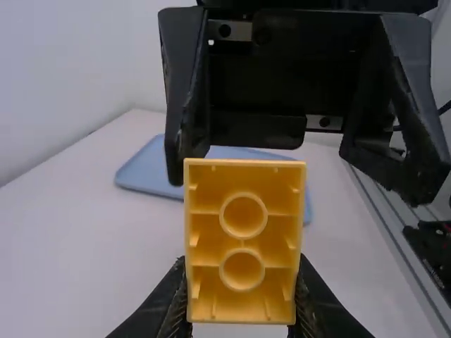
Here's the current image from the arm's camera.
Prompt: Compared to 2 centimeters, is the yellow block wider?
Response: Yes.

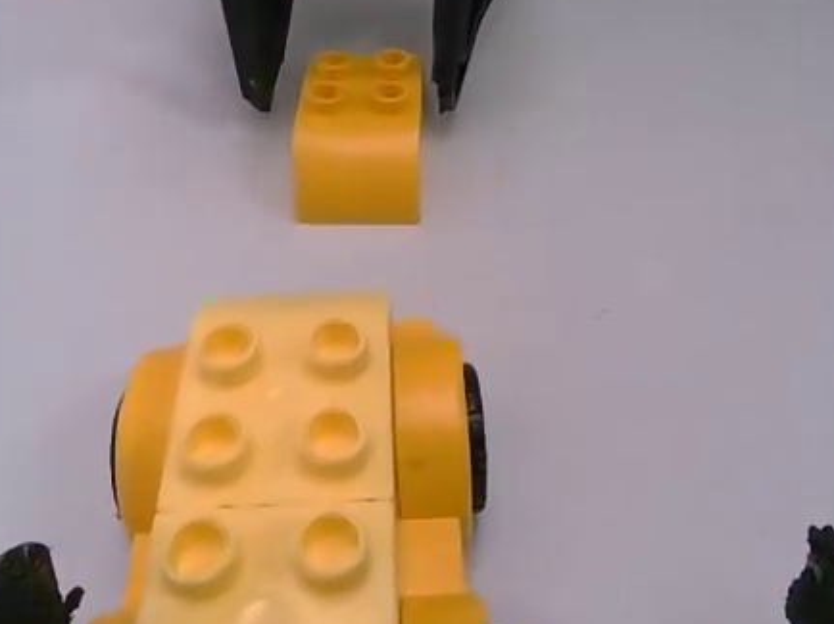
Prompt: Compared to 6 centimeters, is the small block wider?
Response: No.

